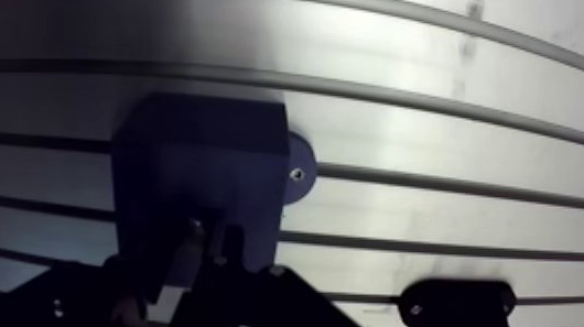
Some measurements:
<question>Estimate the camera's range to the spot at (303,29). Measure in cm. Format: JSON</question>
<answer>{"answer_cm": 21.3}</answer>
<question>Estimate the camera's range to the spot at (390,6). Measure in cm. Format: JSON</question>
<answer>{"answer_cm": 21.4}</answer>
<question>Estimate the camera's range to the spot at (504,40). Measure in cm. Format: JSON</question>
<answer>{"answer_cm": 22.2}</answer>
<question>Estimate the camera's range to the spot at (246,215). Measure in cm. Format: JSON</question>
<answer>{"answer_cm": 17.7}</answer>
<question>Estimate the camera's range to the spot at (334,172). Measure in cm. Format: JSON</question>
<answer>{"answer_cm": 25.5}</answer>
